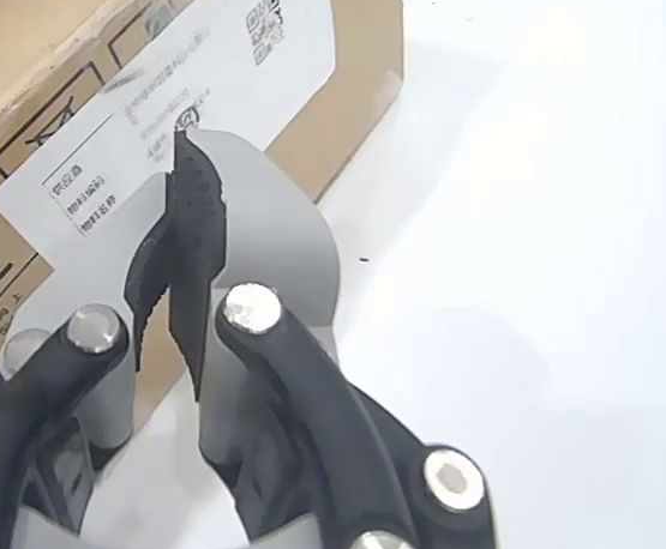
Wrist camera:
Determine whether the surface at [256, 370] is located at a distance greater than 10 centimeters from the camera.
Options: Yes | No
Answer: No
